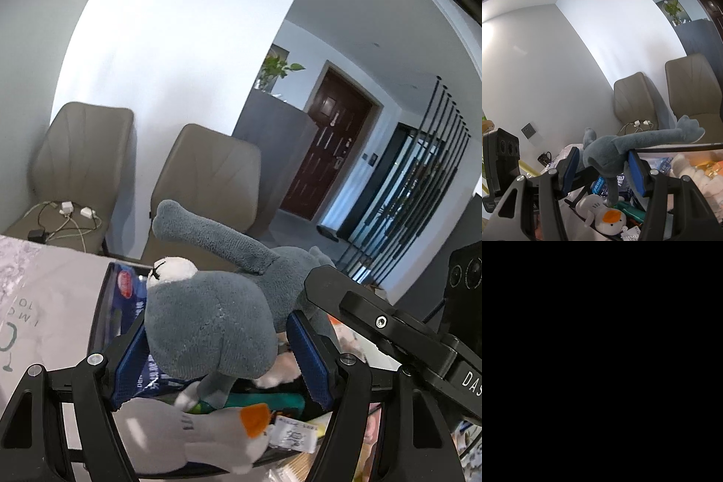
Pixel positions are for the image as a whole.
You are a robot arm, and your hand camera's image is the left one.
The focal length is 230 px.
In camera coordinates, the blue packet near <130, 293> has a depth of 19.6 centimetres.
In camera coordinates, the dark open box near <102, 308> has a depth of 16.4 centimetres.
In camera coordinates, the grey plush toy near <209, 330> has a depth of 8.4 centimetres.
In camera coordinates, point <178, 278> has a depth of 9.3 centimetres.
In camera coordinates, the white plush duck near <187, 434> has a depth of 10.3 centimetres.
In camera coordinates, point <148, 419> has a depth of 10.4 centimetres.
